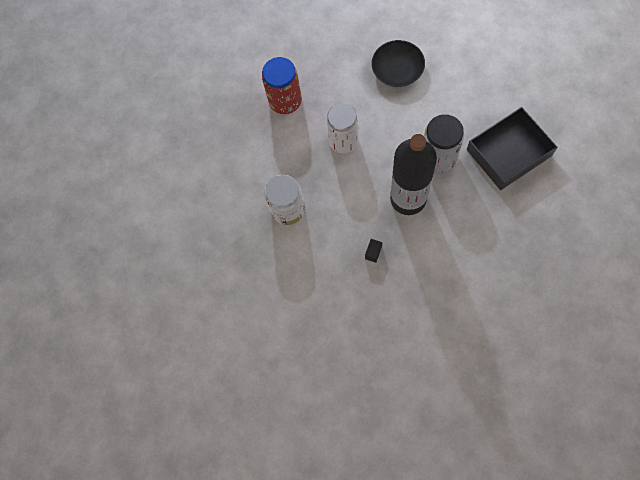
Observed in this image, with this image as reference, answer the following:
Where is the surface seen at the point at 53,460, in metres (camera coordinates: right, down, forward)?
(-0.590, 0.488, 1.452)

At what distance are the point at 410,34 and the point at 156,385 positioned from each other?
1.085 meters

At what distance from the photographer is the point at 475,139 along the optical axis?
5.165 ft

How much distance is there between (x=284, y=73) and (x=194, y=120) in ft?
0.942

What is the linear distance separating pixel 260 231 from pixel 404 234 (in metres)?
0.345

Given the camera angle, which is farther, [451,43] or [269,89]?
[451,43]

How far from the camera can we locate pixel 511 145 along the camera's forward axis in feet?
5.258

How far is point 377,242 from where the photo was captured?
151.5cm

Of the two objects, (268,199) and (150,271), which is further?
(150,271)

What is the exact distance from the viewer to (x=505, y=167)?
1586 mm

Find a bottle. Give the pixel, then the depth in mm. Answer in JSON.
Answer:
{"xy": [412, 175], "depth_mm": 1346}

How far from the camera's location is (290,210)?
1.490 metres

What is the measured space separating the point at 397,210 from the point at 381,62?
0.407 meters

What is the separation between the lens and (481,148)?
1605 mm

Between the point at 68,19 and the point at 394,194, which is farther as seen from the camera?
the point at 68,19

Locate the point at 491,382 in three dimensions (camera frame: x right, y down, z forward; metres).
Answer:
(0.376, 0.313, 1.440)

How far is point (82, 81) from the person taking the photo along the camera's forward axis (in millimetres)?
1743

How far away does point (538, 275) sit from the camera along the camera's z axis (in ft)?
4.936
